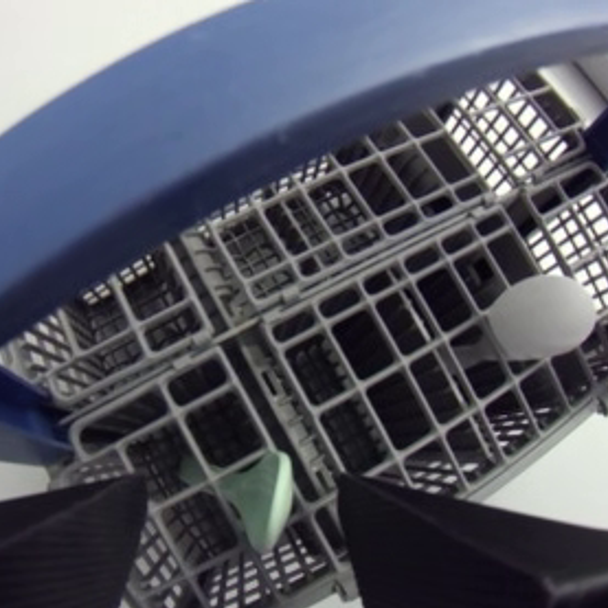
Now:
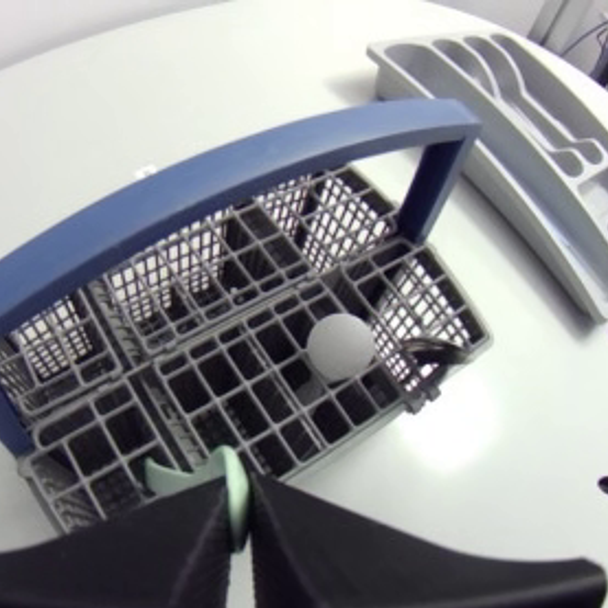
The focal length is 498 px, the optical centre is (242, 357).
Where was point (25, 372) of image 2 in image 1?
[58, 329]
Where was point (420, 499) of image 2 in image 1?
[543, 478]
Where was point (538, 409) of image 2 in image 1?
out of view
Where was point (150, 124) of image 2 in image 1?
out of view
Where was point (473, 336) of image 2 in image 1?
out of view
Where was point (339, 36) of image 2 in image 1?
out of view
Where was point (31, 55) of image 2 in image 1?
out of view
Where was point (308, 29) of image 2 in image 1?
out of view
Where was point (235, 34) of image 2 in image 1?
out of view
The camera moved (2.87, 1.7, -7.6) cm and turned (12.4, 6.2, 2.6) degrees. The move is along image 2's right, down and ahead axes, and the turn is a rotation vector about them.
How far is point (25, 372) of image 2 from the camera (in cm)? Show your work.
Same point in image 1: (58, 329)
Lens distortion: too large to triangulate
Estimated depth ≈ 20.3 cm
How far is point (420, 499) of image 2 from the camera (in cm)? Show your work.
Same point in image 1: (543, 478)
Lens distortion: too large to triangulate
Estimated depth ≈ 31.3 cm
